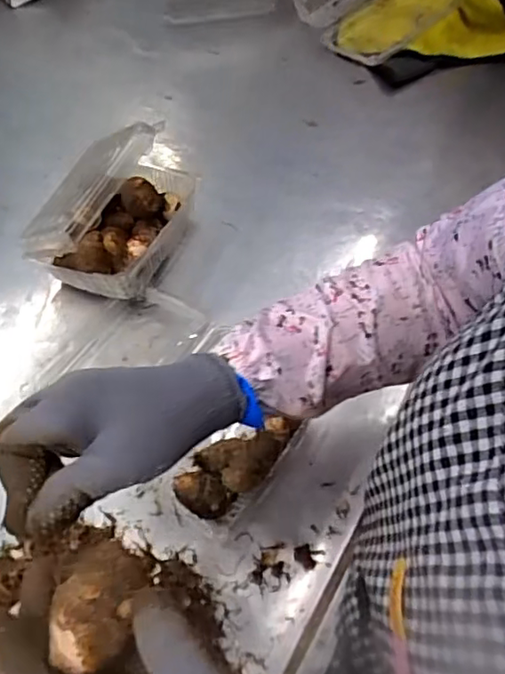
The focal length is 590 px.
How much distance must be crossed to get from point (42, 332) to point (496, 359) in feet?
1.622

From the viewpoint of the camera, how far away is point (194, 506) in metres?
0.515

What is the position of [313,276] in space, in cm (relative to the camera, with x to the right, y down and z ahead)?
(6.8, -6.7, 65.8)

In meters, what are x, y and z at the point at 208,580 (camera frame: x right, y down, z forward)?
(-0.038, 0.210, 0.523)

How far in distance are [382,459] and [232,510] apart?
226 millimetres

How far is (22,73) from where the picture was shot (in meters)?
0.805

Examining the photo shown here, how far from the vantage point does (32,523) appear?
0.294 m

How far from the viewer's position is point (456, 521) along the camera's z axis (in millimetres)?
270

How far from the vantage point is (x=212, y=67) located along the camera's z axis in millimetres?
841

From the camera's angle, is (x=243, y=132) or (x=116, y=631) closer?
(x=116, y=631)

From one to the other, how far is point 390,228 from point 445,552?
0.473 m

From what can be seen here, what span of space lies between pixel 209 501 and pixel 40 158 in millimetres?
499

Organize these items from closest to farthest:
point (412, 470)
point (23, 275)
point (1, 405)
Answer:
point (412, 470) → point (1, 405) → point (23, 275)

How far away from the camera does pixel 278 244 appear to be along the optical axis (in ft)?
2.202

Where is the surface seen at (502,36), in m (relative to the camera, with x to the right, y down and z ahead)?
(0.338, -0.407, 0.783)

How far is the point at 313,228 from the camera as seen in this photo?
682 millimetres

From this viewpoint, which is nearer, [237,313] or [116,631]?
[116,631]

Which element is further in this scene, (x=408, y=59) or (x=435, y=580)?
(x=408, y=59)

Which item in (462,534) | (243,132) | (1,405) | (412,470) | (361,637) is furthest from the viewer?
(243,132)

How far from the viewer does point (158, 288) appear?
0.641 m

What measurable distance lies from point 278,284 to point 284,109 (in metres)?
0.272

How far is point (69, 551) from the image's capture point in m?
0.293

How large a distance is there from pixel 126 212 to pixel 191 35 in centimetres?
35.5
